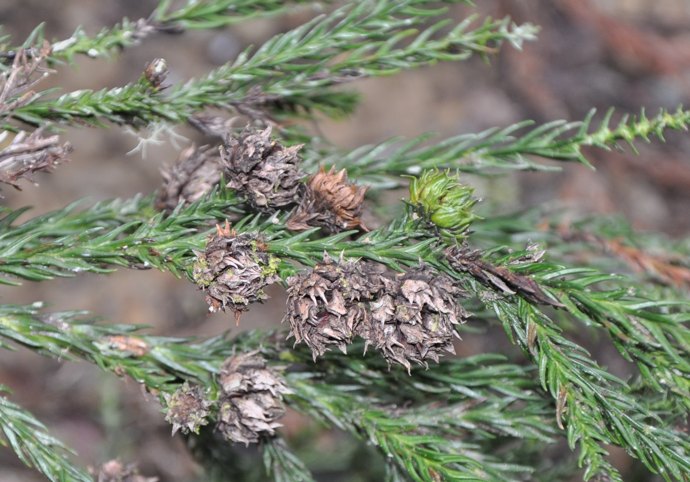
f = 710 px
I'd like the distance from the camera to the green immature cone at (x=443, y=202). Round it.
Answer: 15 centimeters
camera to the point at (x=3, y=54) distance pls
Round it.
Answer: 16 centimeters
dist the point at (x=124, y=346) to the green immature cone at (x=443, y=202)? Round it.
Answer: 9 centimeters
Need depth of the point at (x=262, y=151) from the camera. Round it.
Answer: 15 centimeters
